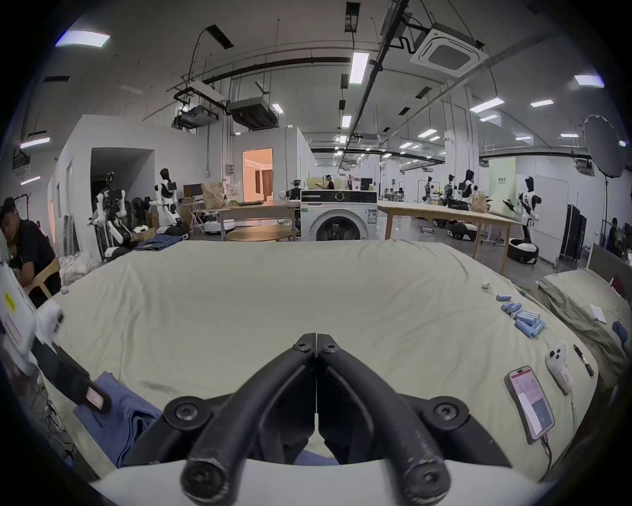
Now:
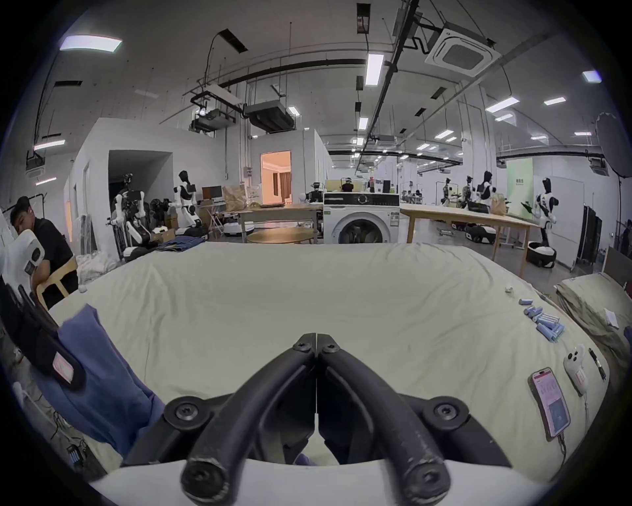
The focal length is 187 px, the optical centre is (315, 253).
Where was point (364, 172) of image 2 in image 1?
[346, 170]
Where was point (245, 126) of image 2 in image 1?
[227, 123]
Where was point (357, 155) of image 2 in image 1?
[340, 153]
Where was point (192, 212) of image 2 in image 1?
[172, 211]
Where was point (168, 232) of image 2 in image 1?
[148, 231]
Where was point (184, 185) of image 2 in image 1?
[165, 183]
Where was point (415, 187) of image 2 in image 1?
[398, 185]
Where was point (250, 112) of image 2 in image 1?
[233, 109]
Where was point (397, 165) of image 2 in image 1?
[380, 163]
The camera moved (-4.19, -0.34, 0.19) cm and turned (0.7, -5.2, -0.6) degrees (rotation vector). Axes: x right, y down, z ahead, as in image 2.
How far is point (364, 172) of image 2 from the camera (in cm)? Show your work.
Match in image 1: (346, 170)
Lens distortion: too large to triangulate
Estimated depth ~ 730.6 cm
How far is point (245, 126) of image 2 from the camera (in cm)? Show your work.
Match in image 1: (227, 123)
Lens distortion: too large to triangulate
Estimated depth ~ 525.2 cm
